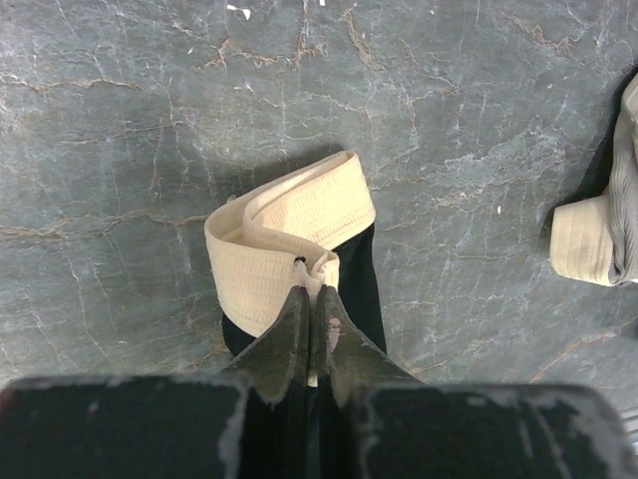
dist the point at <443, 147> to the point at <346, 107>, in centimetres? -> Roughly 6.3 centimetres in a straight line.
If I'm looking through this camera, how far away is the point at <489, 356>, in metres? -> Approximately 0.334 metres.
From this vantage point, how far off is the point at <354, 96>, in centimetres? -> It's roughly 19.4 centimetres from the lens.
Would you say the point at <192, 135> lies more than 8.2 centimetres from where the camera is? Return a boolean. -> true
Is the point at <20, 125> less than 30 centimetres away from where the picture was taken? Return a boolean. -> true
